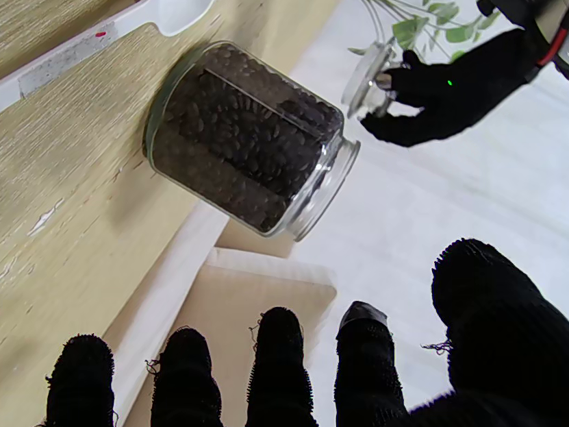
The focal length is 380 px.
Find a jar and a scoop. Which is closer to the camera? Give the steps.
Jar: at (250, 139), depth ~ 25.2 cm
Scoop: at (45, 72), depth ~ 13.6 cm
Compare the depths: 13.6 < 25.2
Closer to the camera: scoop
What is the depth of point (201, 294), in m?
0.581
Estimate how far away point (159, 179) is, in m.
0.364
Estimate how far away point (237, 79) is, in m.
0.260
